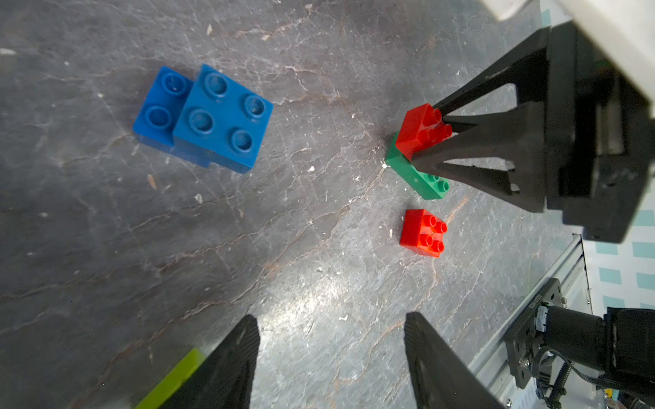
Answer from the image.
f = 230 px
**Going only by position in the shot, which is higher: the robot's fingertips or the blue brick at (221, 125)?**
The blue brick at (221, 125) is higher in the shot.

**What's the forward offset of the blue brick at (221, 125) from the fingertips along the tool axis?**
The forward offset of the blue brick at (221, 125) from the gripper's fingertips along the approach axis is 0.037 m.

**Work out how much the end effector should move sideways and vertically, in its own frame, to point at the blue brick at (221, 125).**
The sideways and vertical offset from the gripper's axis to the blue brick at (221, 125) is 0.045 m left and 0.071 m up.

